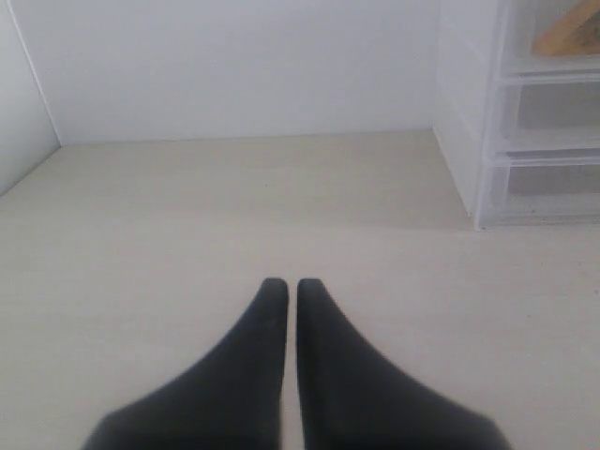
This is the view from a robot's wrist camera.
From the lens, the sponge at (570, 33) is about 37 cm away.
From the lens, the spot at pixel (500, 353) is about 32 cm away.
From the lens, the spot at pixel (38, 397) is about 33 cm away.
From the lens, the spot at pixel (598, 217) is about 43 cm away.
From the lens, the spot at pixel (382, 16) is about 59 cm away.
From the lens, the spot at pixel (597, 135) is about 40 cm away.
